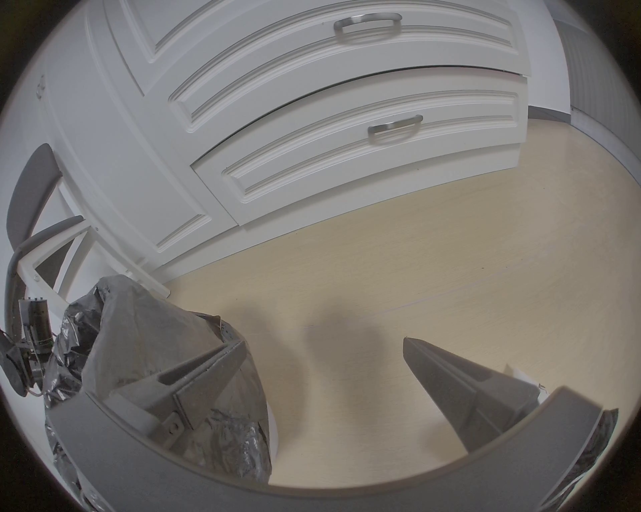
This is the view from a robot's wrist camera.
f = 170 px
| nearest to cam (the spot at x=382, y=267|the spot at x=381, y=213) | The spot at x=382, y=267 |
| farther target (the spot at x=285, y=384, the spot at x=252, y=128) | The spot at x=252, y=128 |
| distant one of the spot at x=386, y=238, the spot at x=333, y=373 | The spot at x=386, y=238 |
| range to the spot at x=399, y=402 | 15.4 centimeters |
